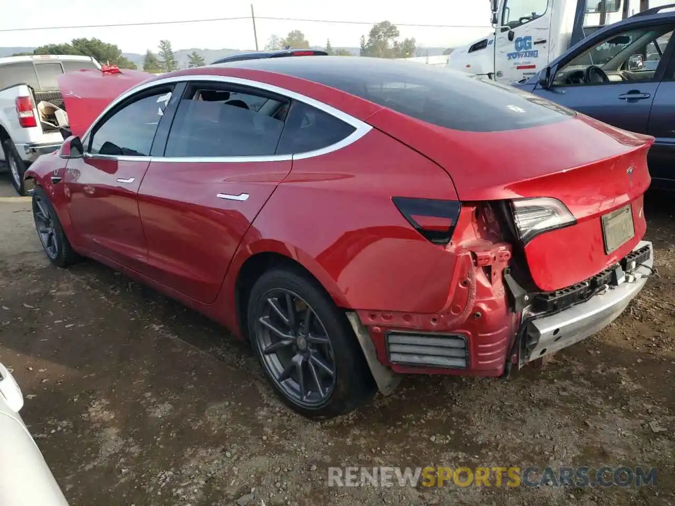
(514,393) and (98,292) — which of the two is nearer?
(514,393)

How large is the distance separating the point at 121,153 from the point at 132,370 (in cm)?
142

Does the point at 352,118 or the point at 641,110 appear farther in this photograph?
the point at 641,110

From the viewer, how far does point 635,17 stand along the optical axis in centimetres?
478

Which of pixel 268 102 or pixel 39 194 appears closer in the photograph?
pixel 268 102

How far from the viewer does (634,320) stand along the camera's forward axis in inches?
126

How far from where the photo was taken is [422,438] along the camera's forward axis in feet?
7.79

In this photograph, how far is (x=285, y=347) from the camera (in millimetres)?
2570

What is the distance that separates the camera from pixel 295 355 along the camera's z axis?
2.58 metres

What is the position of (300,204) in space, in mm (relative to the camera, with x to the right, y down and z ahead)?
(-157, -204, 2248)

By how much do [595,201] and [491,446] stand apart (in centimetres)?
112

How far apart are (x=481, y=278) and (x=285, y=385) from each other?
119 centimetres

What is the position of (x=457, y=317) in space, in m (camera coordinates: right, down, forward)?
(0.44, 0.23, 1.93)

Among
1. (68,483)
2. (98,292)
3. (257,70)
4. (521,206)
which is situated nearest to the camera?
(521,206)

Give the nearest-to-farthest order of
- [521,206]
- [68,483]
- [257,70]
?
1. [521,206]
2. [68,483]
3. [257,70]

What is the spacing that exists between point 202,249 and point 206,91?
870 mm

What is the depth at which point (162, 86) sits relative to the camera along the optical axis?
126 inches

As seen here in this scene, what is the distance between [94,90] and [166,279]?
191 inches

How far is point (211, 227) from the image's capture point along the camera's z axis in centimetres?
267

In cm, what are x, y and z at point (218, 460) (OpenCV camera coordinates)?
(-52, 91, 231)

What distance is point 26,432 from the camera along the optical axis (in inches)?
60.7

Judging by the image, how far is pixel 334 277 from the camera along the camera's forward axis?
213 cm

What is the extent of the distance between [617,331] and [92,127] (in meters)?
3.77
